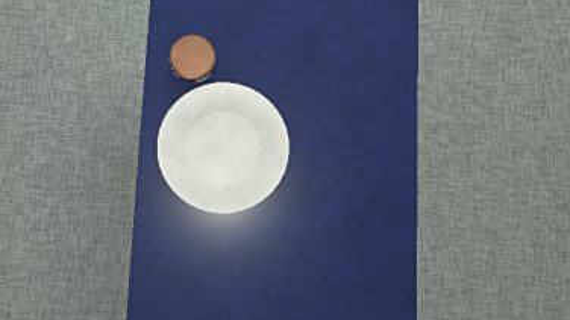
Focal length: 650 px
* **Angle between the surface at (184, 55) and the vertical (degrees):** 90°
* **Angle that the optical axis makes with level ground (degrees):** 81°
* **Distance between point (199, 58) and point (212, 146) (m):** 0.163 meters
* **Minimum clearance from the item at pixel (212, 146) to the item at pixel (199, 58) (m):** 0.013 meters
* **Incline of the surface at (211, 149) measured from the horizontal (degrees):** 0°
